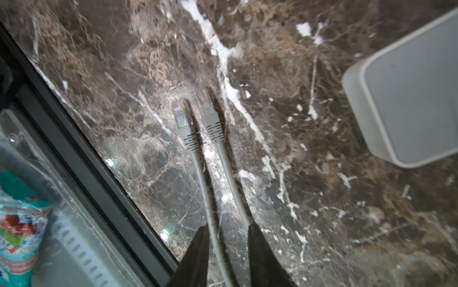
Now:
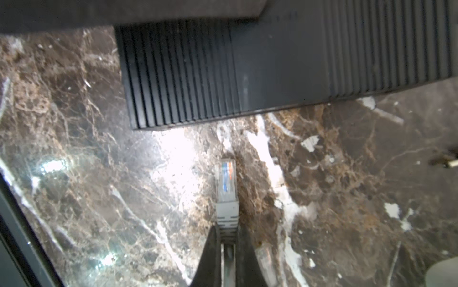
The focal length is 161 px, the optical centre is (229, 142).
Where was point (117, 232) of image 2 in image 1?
[117, 106]
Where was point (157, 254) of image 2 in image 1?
[143, 115]
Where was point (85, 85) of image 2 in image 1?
[74, 4]
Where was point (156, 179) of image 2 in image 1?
[131, 59]
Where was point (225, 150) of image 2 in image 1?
[168, 20]
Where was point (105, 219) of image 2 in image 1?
[108, 98]
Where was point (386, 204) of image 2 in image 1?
[298, 26]
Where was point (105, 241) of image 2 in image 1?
[111, 114]
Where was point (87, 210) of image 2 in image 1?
[97, 95]
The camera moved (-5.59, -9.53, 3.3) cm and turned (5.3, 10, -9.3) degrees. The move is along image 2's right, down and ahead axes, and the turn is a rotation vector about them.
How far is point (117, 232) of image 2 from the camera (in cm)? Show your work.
In image 1: (117, 106)
Lens distortion: small, but non-square pixels can throw off triangulation
Depth ≈ 10.7 cm
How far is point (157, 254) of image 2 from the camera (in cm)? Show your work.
In image 1: (143, 115)
Lens distortion: small, but non-square pixels can throw off triangulation
Depth ≈ 10.7 cm
